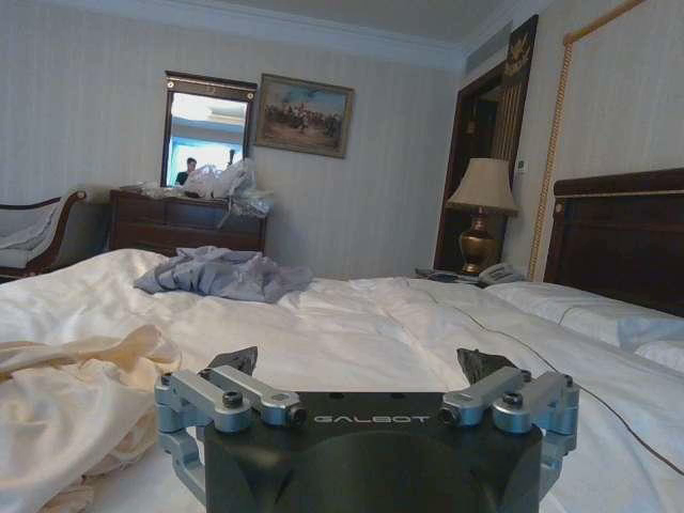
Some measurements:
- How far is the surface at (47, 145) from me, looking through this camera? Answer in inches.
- The estimated depth of the surface at (47, 145) from the camera is 135.3 inches.
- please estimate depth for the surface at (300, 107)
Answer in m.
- Seen from the camera, the surface at (300, 107) lies at a depth of 3.643 metres.
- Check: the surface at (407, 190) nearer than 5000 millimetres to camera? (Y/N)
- Y.
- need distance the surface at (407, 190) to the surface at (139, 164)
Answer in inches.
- distance from the surface at (407, 190) to the surface at (139, 164) is roughly 92.6 inches
